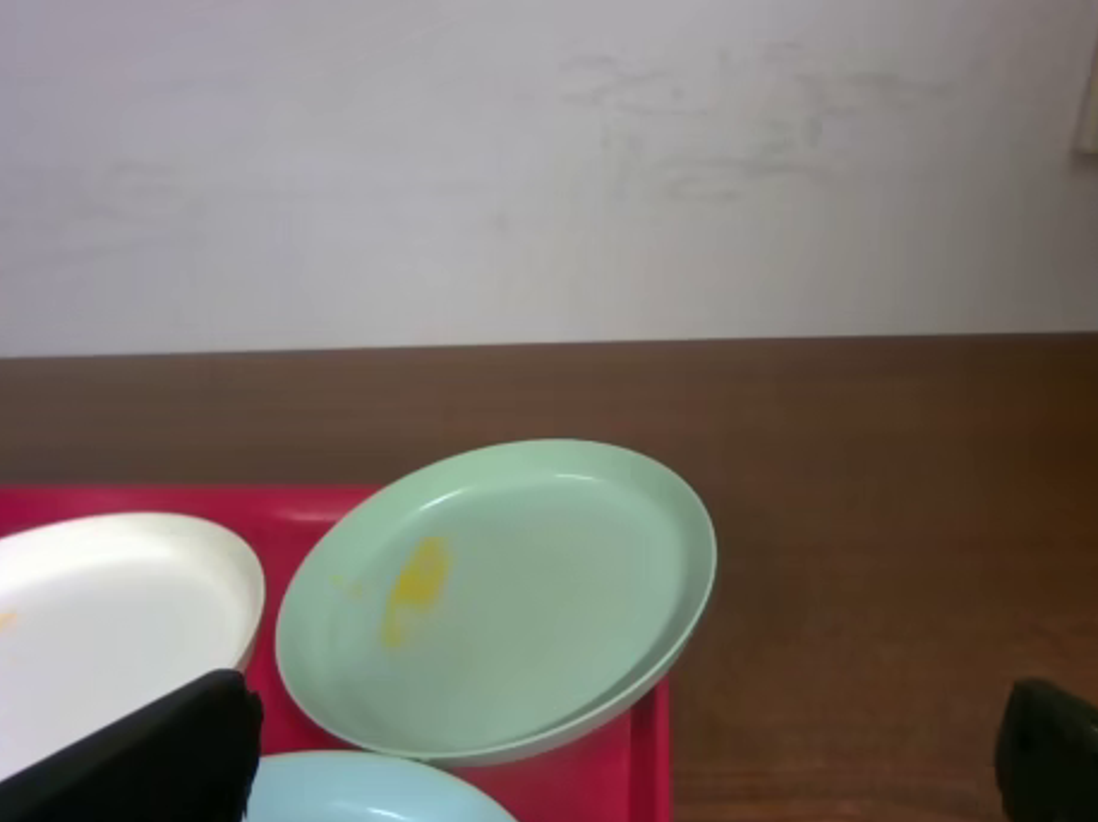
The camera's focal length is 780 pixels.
Q: Judging by the image, how wide do you think the green plate at <495, 600> is? Answer in inches.
A: about 7.3 inches
Q: So how far away from us is the white plate at <46, 631> in this picture? Answer in inches.
A: about 13.6 inches
Q: camera to the green plate at <495, 600> distance pls
Answer in inches.
A: about 13.7 inches
